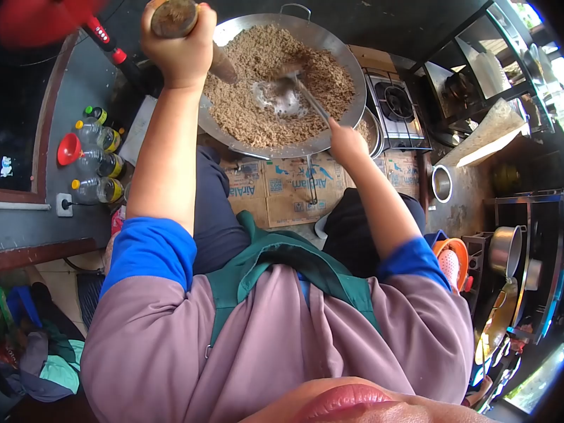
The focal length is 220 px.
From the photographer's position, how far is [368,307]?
225 millimetres

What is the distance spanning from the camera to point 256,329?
0.16 m

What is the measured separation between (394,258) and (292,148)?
1.408 feet

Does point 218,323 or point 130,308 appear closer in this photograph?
point 130,308

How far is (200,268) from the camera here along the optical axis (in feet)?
1.12

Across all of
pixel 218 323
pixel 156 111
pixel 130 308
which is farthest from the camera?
pixel 156 111

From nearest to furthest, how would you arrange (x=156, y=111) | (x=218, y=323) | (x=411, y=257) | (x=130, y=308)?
1. (x=130, y=308)
2. (x=218, y=323)
3. (x=156, y=111)
4. (x=411, y=257)

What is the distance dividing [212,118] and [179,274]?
1.799 feet

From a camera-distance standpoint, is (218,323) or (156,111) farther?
(156,111)

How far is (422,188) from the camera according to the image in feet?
3.21

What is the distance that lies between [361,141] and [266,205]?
527mm

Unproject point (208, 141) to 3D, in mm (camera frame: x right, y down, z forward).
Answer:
(-295, -286, 820)

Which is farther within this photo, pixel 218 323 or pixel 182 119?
pixel 182 119

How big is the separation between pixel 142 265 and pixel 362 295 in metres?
0.26

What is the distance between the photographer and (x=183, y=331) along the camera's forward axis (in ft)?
0.47

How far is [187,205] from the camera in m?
0.30

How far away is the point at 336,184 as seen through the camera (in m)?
0.92

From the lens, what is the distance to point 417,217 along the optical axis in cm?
46.2

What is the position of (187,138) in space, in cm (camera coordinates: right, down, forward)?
(-11.7, -9.2, 24.5)

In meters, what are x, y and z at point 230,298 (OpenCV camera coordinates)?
(-0.053, 0.091, 0.211)

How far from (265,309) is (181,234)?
0.15m

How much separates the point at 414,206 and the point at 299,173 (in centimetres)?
52.0

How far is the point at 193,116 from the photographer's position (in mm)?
236
